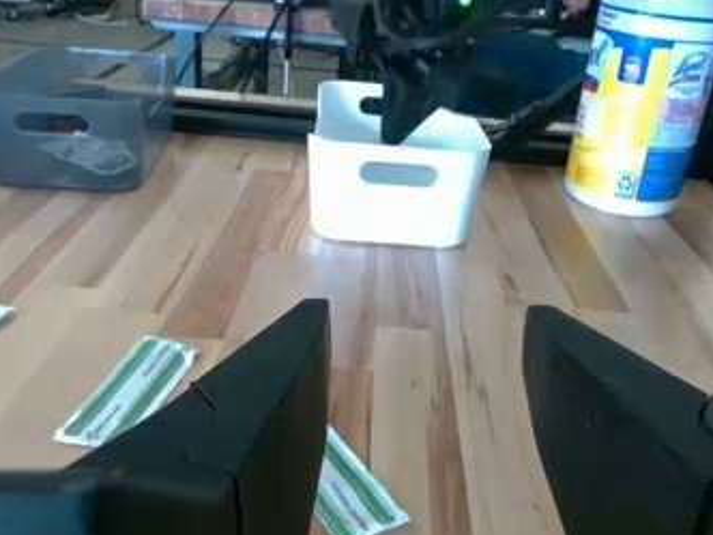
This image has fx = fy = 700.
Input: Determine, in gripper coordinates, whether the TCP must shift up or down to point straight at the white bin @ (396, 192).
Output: down
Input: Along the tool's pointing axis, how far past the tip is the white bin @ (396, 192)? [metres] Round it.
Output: 0.40
